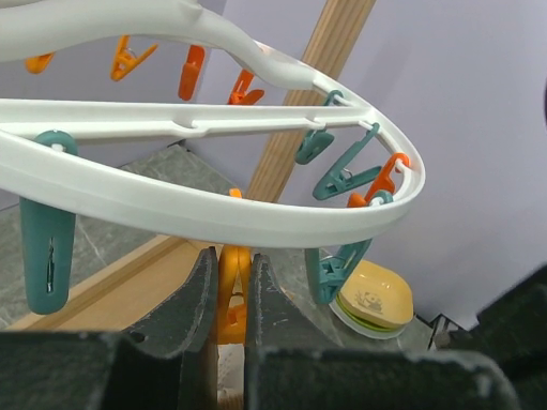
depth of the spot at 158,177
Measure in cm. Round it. That's 89 cm.
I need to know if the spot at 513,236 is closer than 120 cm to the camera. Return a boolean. true
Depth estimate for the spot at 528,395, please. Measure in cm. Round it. Close to 17 cm.
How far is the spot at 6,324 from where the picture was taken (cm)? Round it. Around 54 cm.
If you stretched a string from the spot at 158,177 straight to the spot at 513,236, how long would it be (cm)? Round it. Somewhere around 69 cm.
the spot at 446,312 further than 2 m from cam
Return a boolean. false
